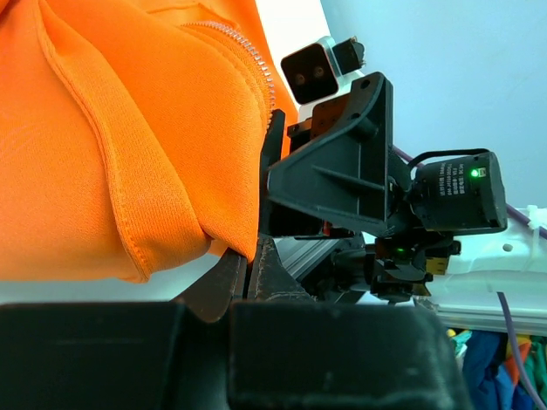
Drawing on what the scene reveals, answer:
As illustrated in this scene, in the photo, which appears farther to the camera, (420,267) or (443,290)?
(443,290)

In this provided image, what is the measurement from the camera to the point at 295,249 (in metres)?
0.486

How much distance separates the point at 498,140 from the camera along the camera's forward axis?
0.603 meters

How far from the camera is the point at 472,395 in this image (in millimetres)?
584

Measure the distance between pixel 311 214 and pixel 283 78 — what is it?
38.2cm

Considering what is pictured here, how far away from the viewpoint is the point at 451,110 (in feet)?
2.056

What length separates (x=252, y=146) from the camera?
13.5cm

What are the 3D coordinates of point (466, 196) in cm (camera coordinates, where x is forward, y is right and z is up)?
(24.6, 13.8, 0.6)

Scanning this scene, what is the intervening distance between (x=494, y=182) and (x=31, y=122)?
0.905ft

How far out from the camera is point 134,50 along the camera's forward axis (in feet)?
0.457

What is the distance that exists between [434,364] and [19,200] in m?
0.146

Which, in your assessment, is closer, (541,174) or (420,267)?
(420,267)

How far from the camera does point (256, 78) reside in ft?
0.465

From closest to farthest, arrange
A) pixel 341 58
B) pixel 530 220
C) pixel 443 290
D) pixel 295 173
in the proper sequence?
pixel 295 173 → pixel 341 58 → pixel 530 220 → pixel 443 290

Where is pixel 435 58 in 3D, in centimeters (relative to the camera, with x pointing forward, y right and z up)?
(61.1, 28.9, 26.0)

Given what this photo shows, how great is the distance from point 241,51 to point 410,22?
596mm

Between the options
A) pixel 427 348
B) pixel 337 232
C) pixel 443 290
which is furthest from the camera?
pixel 443 290

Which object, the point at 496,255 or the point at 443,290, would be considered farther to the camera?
the point at 443,290

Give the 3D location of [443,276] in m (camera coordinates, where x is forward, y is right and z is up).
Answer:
(0.388, 0.192, -0.081)

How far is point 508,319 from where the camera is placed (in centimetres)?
39.1

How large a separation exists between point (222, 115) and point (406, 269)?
0.270 meters

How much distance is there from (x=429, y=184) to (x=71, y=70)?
241 mm

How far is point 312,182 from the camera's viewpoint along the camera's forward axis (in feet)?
0.574
